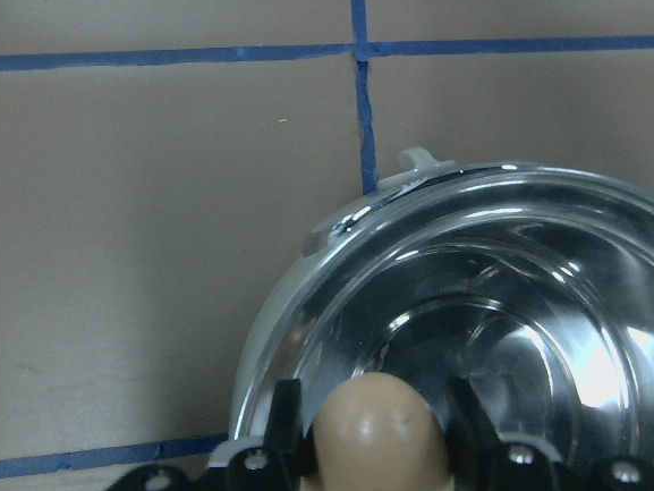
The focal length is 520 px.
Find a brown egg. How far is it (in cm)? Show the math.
Pixel: (380, 431)
Endpoints: (314, 433), (442, 433)
Size in pixels = 442 - 314 = 128 px
Actual size ~ 3.5 cm
Distance = focal length * actual size / size in pixels = 520 * 3.5 / 128 = 14.2 cm
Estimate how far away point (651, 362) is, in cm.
26.5
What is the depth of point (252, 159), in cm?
32.9
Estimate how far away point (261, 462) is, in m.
0.111
